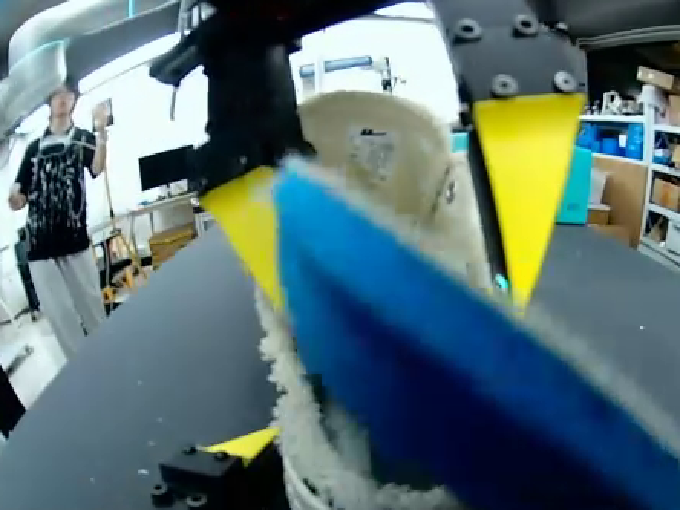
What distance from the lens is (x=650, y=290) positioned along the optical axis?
0.208 metres

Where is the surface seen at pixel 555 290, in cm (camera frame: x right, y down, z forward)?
(17.8, 2.4, 22.4)

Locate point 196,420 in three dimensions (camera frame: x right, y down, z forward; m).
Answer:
(-0.073, 0.075, 0.129)

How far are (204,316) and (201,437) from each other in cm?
13.2

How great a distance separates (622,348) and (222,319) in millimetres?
280

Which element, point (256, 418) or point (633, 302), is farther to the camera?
point (633, 302)

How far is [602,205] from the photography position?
159.0 centimetres

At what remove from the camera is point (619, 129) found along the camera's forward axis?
2.078m

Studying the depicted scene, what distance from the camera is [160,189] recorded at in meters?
2.861

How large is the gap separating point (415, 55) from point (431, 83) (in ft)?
1.053

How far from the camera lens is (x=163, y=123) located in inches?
112.10

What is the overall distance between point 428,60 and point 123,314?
3.224 m

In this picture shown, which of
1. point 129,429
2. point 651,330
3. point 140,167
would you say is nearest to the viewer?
point 129,429

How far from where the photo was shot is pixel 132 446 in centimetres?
11.2

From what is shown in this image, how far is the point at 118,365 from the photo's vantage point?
0.179 metres

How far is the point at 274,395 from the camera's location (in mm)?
144

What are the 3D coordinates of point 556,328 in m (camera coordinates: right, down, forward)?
(0.136, 0.042, 0.165)

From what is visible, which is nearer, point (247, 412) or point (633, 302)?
point (247, 412)

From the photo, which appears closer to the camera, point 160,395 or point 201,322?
point 160,395

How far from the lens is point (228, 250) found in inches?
16.57

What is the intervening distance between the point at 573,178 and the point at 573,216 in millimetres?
71

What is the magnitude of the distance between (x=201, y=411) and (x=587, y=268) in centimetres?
36.3

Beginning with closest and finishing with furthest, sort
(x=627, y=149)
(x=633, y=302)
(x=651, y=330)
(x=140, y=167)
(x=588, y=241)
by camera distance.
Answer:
(x=651, y=330) < (x=633, y=302) < (x=588, y=241) < (x=627, y=149) < (x=140, y=167)
